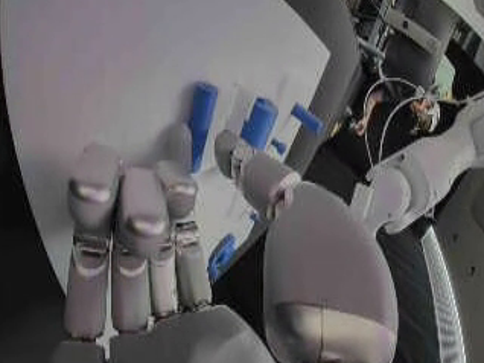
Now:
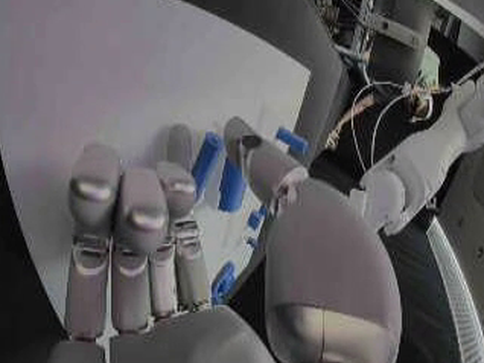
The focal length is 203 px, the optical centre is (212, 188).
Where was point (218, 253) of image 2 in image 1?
[219, 225]
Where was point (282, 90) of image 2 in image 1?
[301, 65]
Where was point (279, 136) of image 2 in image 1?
[294, 112]
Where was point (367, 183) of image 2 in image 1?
[373, 178]
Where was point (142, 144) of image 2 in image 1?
[152, 94]
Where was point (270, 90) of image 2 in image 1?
[290, 62]
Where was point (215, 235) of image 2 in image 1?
[216, 207]
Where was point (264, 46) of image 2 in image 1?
[289, 14]
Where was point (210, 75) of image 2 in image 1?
[233, 31]
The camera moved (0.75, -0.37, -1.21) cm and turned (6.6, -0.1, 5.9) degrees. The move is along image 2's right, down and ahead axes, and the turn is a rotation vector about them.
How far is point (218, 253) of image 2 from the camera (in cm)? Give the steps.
Same point in image 1: (219, 225)
Lens distortion: too large to triangulate
Depth by eye ≈ 29.7 cm
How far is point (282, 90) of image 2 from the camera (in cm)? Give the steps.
Same point in image 1: (301, 65)
Lens distortion: too large to triangulate
Depth by eye ≈ 24.3 cm
